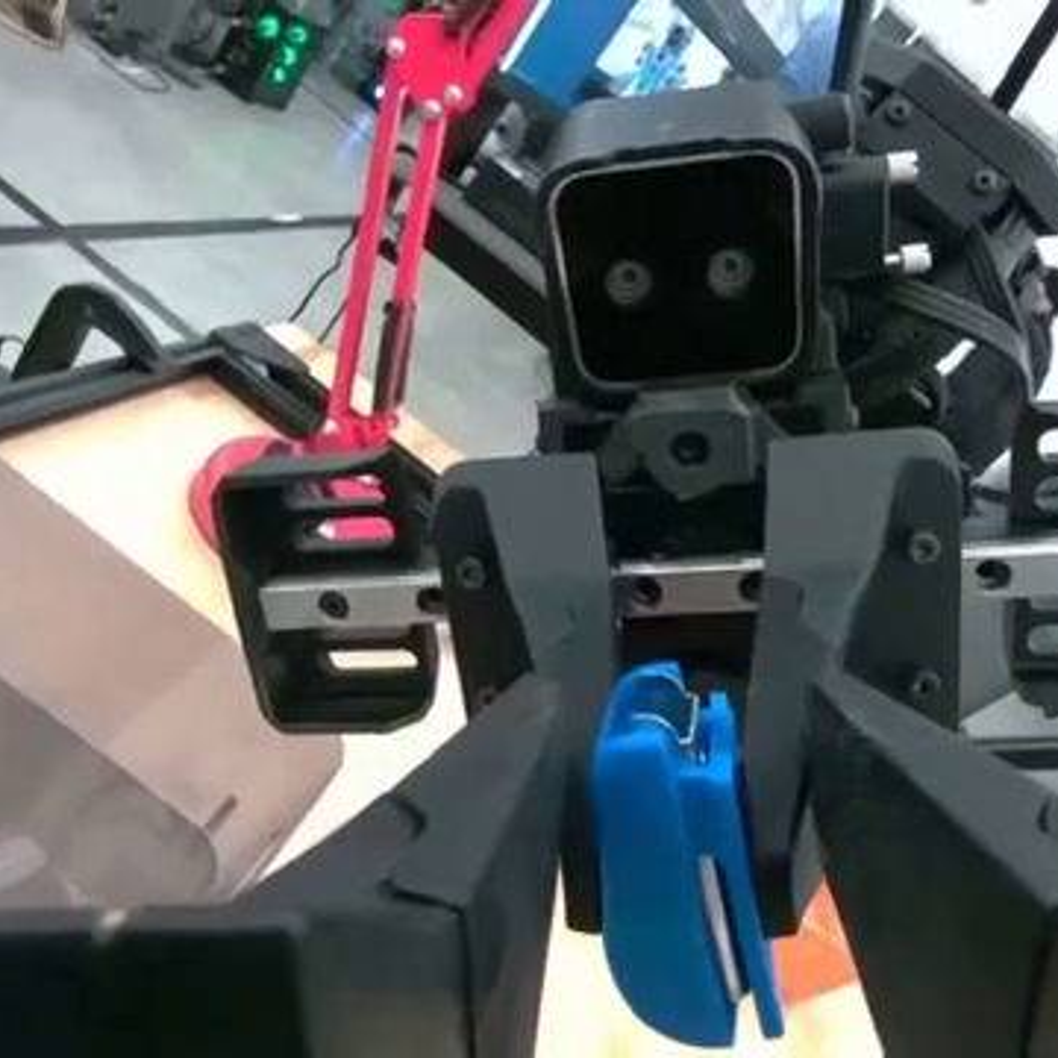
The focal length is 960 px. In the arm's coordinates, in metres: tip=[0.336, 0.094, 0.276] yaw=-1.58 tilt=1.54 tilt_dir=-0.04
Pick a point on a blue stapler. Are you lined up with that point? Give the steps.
Blue stapler: at (645, 941)
Where the gripper would land if it went straight down: (680, 703)
Offset right in the image ≈ 0.007 m, after correcting for the viewing angle (in raw pixels, the point is left of the landing spot)
Offset up in the image ≈ -0.018 m
Image right, in the arm's axes = (cos(yaw), sin(yaw)) = (cos(-1.58), sin(-1.58)) = (-0.009, -1.000)
Image up, in the arm's axes = (-sin(yaw), cos(yaw)) = (1.000, -0.009)
Move = offset right * image right + offset up * image up = 0.007 * (-0.009, -1.000) + (-0.018) * (1.000, -0.009) = (-0.018, -0.007) m
Goal = tip + move = (0.336, 0.094) + (-0.018, -0.007) = (0.318, 0.087) m
Length of the move = sqrt((-0.018)^2 + (-0.007)^2) = 0.019 m
Lined up (within 0.02 m)? 0.019 < 0.02, so yes
